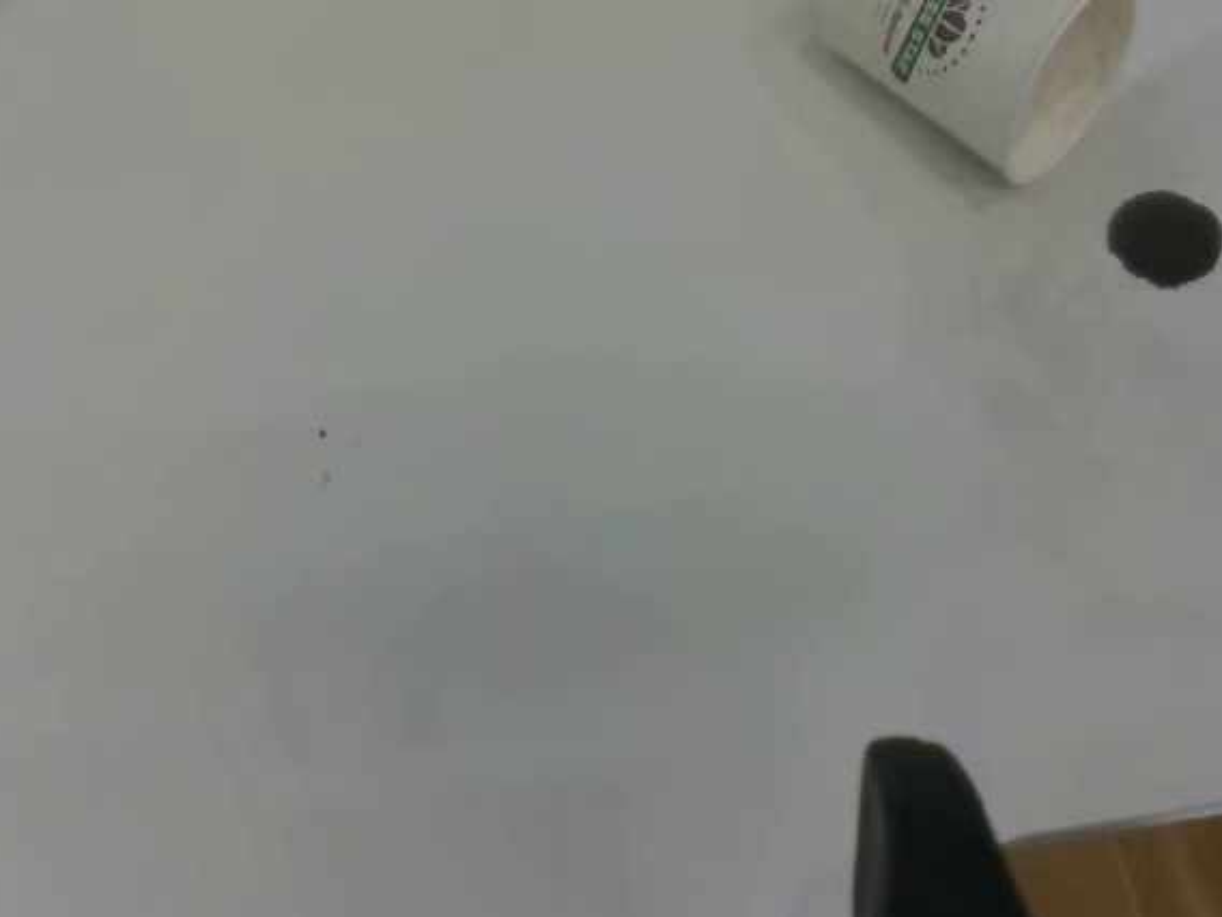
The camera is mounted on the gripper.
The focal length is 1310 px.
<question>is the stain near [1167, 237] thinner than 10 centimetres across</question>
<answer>Yes.</answer>
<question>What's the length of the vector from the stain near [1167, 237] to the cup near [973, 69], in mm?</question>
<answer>119</answer>
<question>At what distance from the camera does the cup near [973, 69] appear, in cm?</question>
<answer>55.2</answer>
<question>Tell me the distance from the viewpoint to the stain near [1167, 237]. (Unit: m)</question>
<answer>0.588</answer>
